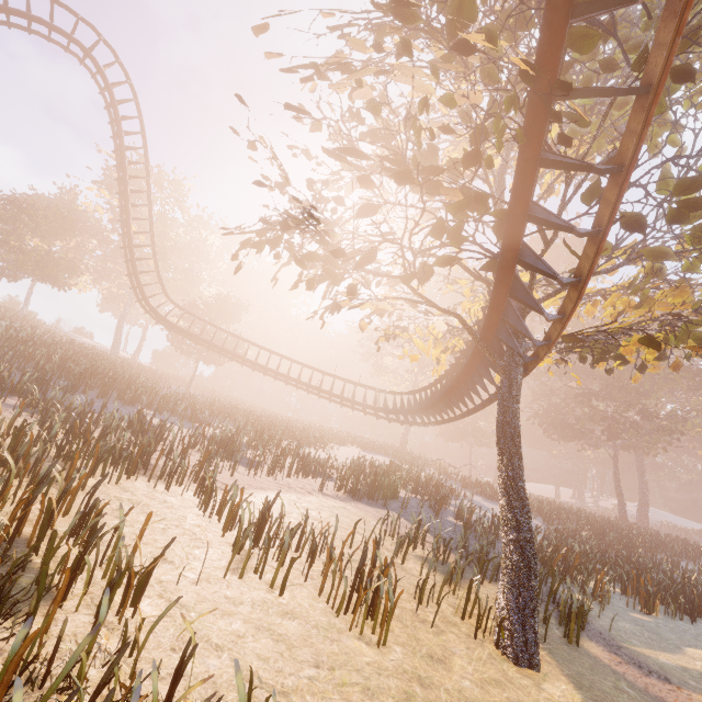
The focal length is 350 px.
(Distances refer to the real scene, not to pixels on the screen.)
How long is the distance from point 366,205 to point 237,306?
3303 cm

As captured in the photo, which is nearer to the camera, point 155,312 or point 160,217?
point 155,312

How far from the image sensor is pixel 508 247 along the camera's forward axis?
683cm

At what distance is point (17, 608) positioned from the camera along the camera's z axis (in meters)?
4.41

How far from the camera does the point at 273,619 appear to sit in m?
5.77

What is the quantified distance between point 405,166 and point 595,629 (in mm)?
12825

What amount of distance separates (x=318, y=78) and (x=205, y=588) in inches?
419

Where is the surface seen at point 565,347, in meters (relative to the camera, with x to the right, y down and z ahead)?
(7.83, -0.14, 12.81)

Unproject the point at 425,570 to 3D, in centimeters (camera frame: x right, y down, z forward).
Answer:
(205, 609, 973)

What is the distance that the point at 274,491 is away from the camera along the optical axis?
40.7 ft

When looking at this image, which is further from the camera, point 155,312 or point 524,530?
point 155,312

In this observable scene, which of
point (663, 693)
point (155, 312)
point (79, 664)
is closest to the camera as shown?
point (79, 664)

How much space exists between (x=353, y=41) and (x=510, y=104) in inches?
247

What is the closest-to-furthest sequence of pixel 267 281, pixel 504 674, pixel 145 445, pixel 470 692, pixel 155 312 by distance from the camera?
pixel 470 692
pixel 504 674
pixel 145 445
pixel 155 312
pixel 267 281

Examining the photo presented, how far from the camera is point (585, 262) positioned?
6219mm

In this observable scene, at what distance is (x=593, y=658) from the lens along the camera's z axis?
784 centimetres

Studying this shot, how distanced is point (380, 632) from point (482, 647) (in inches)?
99.6

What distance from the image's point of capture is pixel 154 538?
706 centimetres

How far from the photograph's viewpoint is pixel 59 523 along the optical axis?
6.51 metres

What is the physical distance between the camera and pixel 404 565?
9664mm

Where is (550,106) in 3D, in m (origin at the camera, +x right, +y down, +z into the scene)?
(2.97, -3.64, 5.24)

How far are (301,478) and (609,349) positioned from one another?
13537mm

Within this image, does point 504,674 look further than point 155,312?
No
